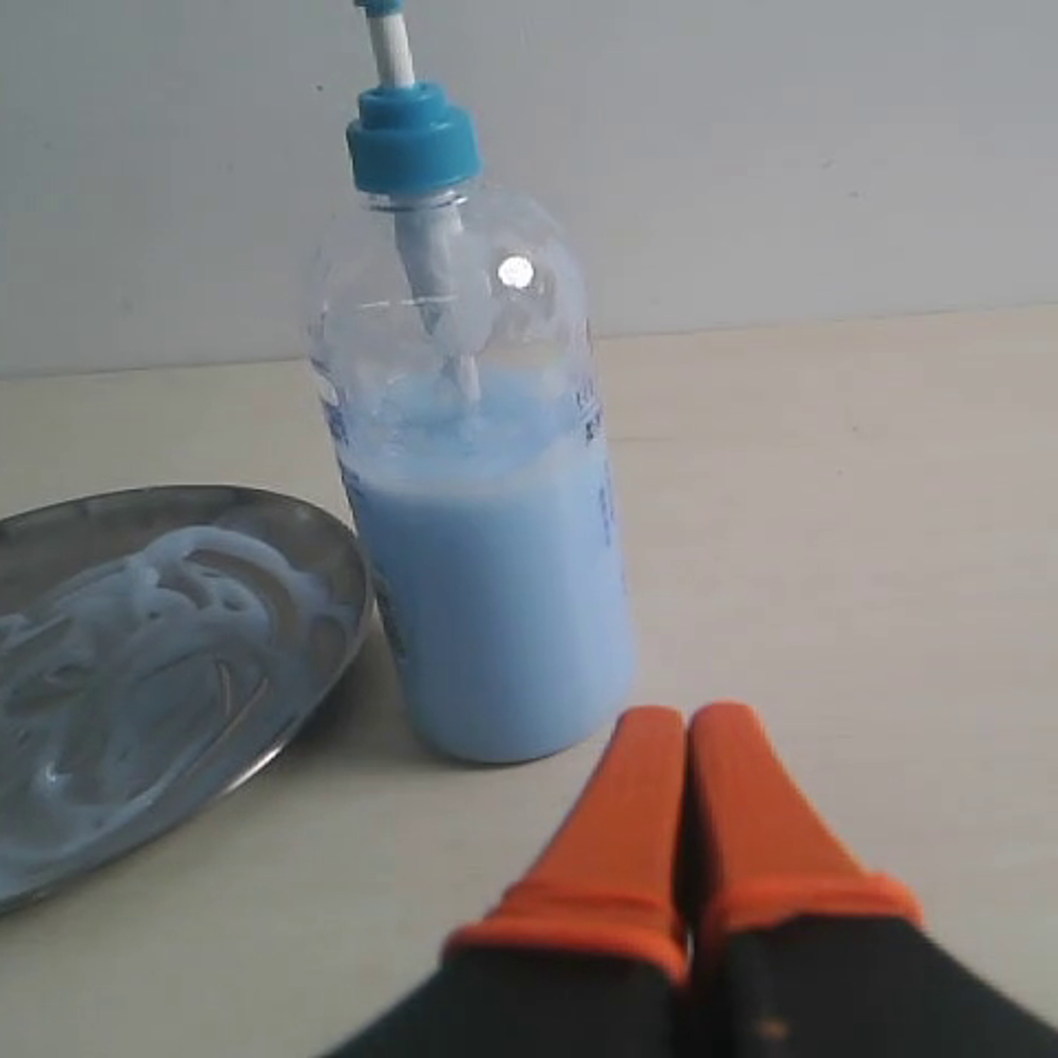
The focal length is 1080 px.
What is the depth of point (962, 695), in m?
0.389
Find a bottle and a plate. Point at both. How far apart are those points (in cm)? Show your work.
Bottle: at (503, 596), depth ≈ 34.0 cm
Plate: at (303, 576), depth ≈ 48.6 cm
Gap in the image plane ≈ 11.2 cm
Depth gap = 48.6 − 34.0 = 14.6 cm
Straight-line distance = √(gap in the image plane² + depth gap²) = √(11.2² + 14.6²) = 18.4 cm
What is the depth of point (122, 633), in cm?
46.1
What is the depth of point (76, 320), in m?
0.688
